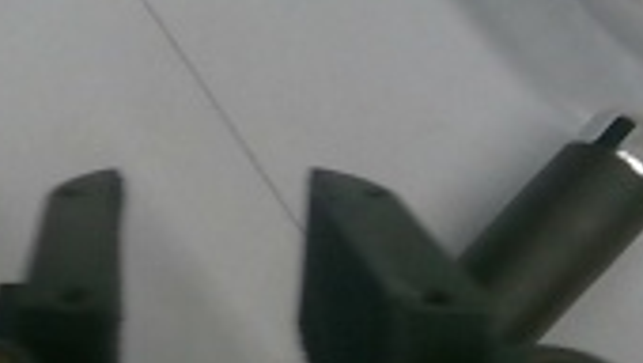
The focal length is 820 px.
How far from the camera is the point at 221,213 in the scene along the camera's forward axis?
15.9 centimetres

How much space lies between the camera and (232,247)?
0.157m

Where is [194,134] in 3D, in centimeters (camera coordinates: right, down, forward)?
(-2.5, -0.9, 16.1)

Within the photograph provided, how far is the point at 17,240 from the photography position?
0.150 m

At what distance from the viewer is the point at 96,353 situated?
0.241 feet

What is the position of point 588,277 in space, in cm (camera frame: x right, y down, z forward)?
(4.3, 1.6, 15.0)

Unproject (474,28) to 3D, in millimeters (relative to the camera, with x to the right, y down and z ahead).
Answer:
(29, -31, 176)

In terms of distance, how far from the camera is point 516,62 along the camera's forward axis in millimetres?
176

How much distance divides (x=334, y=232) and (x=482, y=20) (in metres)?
0.095

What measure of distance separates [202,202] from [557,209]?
2.44 inches

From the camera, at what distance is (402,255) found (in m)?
0.087

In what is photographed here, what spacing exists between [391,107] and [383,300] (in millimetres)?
93

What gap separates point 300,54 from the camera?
169 millimetres

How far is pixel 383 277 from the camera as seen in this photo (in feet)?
0.269

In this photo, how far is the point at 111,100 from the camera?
16.0 centimetres

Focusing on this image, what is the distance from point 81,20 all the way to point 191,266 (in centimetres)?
5.5

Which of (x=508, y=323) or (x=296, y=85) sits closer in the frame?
(x=508, y=323)

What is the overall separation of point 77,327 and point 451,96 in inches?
4.48

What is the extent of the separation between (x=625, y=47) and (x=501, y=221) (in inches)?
2.09

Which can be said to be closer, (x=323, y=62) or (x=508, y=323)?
(x=508, y=323)
